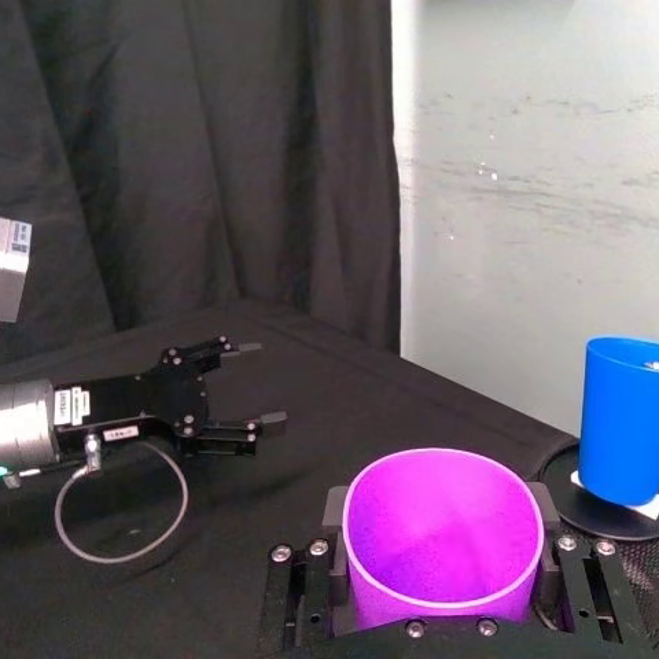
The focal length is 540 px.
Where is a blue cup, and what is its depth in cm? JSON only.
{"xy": [643, 385], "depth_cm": 27.0}
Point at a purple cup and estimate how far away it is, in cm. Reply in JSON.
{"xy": [442, 525], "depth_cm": 16.7}
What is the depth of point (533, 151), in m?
0.792
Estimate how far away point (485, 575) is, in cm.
16.5
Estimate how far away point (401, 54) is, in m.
0.902
